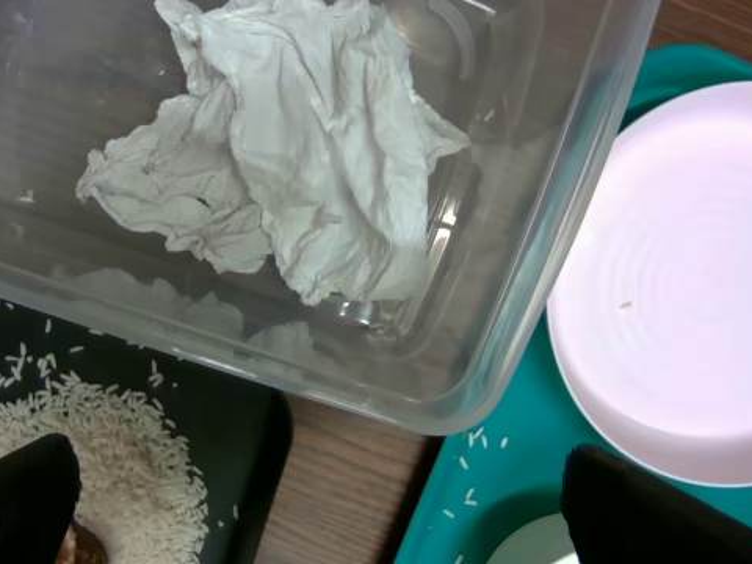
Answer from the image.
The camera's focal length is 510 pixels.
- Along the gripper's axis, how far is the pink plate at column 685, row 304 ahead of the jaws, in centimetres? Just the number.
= 15.2
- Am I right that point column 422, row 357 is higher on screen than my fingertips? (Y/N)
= Y.
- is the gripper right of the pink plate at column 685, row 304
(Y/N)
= N.
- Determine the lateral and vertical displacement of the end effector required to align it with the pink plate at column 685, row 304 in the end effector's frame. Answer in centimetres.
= right: 18.2, then down: 4.8
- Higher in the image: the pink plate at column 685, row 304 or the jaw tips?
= The pink plate at column 685, row 304.
